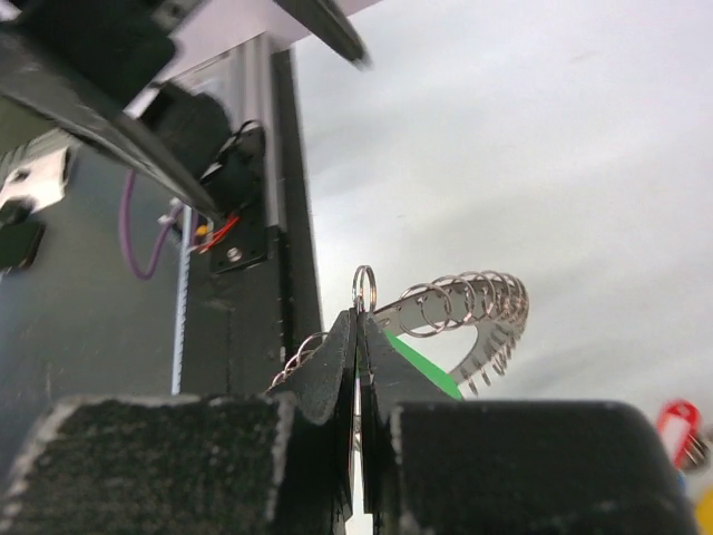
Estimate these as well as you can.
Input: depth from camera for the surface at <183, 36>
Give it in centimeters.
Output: 65.0
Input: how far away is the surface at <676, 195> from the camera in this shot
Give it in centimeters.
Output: 34.1
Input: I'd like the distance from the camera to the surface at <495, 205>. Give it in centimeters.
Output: 39.6
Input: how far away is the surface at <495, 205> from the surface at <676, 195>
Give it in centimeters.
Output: 13.9
